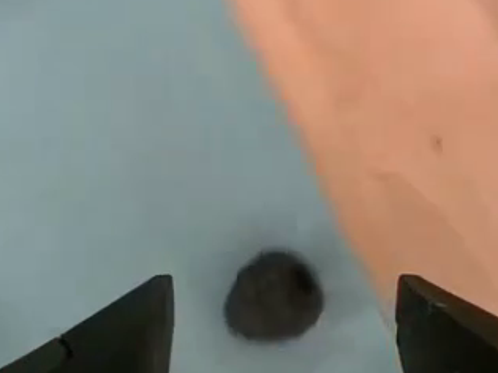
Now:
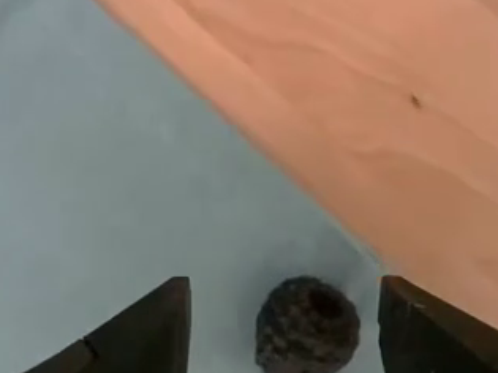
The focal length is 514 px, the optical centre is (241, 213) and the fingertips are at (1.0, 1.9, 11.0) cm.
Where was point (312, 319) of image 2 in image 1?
[290, 290]
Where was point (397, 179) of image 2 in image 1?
[398, 203]
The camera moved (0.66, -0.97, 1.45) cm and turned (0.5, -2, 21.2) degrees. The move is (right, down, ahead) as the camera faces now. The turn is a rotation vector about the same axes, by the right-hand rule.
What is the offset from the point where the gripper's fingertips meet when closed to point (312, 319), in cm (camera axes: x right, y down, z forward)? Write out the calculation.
Same point in image 1: (290, 290)
Lens distortion: small
With the camera's turn undone = (290, 290) rotated by (-0.5, 2, -21.2) degrees = (333, 268)
Parallax in y = 268 - 319 = -51 px
Pixels from centre = 268 - 213 = 55 px
Depth = (focal length * move down - pixels from centre * move ahead) / parallax = (514 * (-0.97) - 55 * 1.45) / (-51) = (-498.58 - 79.75) / (-51) = -578.33 / (-51) = 11.3 cm
Right of the camera = (x - centre x) * depth / focal length = (312 - 241) * 11.3 / 514 = 1.6 cm
Down from the camera = (y - centre y) * depth / focal length = (319 - 213) * 11.3 / 514 = 2.3 cm
From the fingertips = (right, down, depth) - fingertips = (1.6, 2.3, 11.3) - (1.0, 1.9, 11.0) = (0.6, 0.4, 0.3) cm
Between the fingers? yes
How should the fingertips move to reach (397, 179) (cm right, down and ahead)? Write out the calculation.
Same point in image 1: (398, 203)
Lens distortion: small
With the camera's turn undone = (398, 203) rotated by (-0.5, 2, -21.2) degrees = (404, 147)
Parallax in y = 147 - 179 = -32 px
Pixels from centre = 147 - 213 = -66 px
Depth = (focal length * move down - pixels from centre * move ahead) / parallax = (514 * (-0.97) - (-66) * 1.45) / (-32) = (-498.58 - (-95.7)) / (-32) = -402.88 / (-32) = 12.6 cm
Right of the camera = (x - centre x) * depth / focal length = (397 - 241) * 12.6 / 514 = 3.8 cm
Down from the camera = (y - centre y) * depth / focal length = (179 - 213) * 12.6 / 514 = -0.8 cm
From the fingertips = (right, down, depth) - fingertips = (3.8, -0.8, 12.6) - (1.0, 1.9, 11.0) = (2.8, -2.7, 1.6) cm
Between the fingers? no
